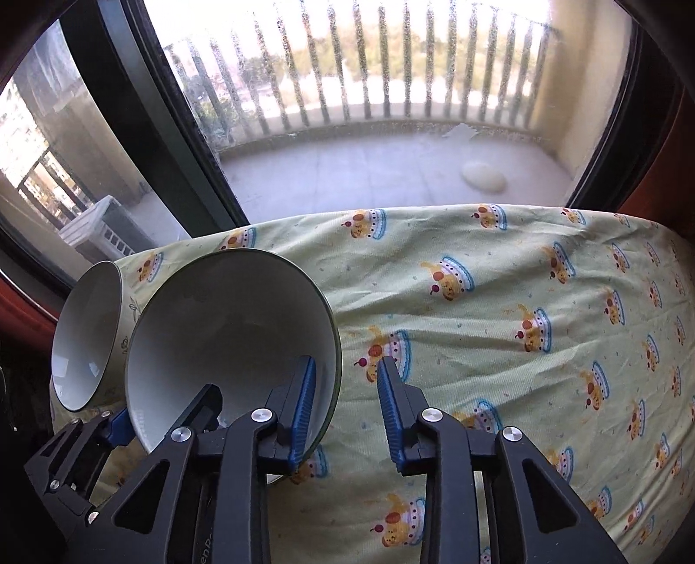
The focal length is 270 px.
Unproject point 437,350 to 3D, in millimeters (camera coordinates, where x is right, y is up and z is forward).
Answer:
(61, -35, 167)

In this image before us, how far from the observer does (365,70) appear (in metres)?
0.25

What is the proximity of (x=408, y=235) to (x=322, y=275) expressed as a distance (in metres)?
0.08

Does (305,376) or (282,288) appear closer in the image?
(305,376)

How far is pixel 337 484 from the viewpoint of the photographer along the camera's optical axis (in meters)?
0.14

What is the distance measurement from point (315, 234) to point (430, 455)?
185 mm

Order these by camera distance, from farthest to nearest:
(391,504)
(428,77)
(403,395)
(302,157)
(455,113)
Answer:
(302,157)
(455,113)
(428,77)
(391,504)
(403,395)

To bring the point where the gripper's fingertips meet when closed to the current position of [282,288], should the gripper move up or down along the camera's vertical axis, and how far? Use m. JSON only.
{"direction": "up", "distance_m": 0.041}

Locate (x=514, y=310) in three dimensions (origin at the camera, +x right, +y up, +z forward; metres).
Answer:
(0.126, -0.010, 0.171)

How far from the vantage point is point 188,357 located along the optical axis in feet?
0.45

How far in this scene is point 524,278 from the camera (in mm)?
180

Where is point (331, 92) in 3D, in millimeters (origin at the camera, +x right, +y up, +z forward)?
(-19, 276, 282)

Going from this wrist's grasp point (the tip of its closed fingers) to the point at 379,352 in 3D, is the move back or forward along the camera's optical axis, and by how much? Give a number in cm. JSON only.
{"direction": "forward", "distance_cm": 4.2}

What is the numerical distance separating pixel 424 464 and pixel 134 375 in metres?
0.15

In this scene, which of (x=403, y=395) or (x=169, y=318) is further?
(x=169, y=318)

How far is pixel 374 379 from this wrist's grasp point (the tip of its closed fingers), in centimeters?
4.2

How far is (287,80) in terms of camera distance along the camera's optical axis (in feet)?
0.85

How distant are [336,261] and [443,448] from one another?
161 millimetres

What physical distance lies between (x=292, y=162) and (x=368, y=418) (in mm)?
384

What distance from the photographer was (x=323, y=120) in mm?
322

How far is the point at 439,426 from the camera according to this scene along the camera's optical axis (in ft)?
0.23

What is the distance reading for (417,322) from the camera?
177 mm

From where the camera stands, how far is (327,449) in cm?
14.6

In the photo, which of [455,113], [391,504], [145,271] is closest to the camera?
[391,504]

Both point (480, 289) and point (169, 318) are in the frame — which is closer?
point (169, 318)

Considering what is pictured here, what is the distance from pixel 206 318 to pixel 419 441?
0.13 m

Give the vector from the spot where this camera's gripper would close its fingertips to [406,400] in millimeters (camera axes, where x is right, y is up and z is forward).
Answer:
(21, 0, -41)
